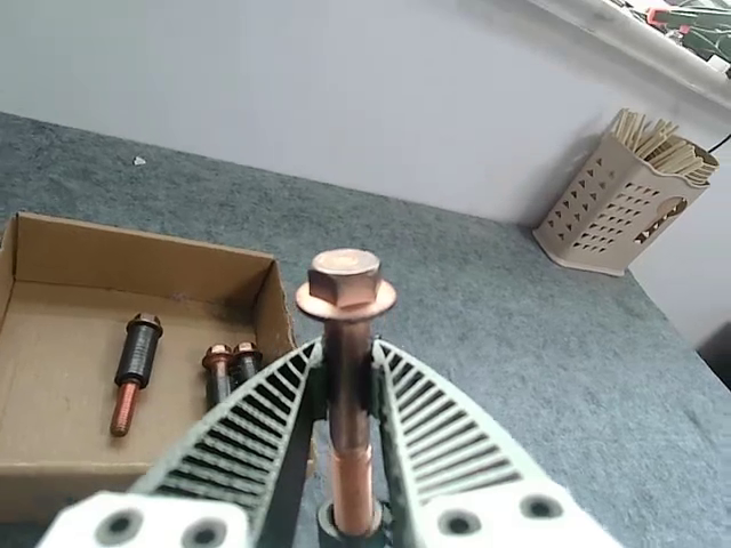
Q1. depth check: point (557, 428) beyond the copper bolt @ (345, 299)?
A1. yes

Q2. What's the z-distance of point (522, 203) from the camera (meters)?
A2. 0.669 meters

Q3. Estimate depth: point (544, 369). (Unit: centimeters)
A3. 48.4 centimeters

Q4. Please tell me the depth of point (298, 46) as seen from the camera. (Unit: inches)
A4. 17.5 inches

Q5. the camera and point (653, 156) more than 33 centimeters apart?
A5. yes

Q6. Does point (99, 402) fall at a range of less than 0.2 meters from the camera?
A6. no

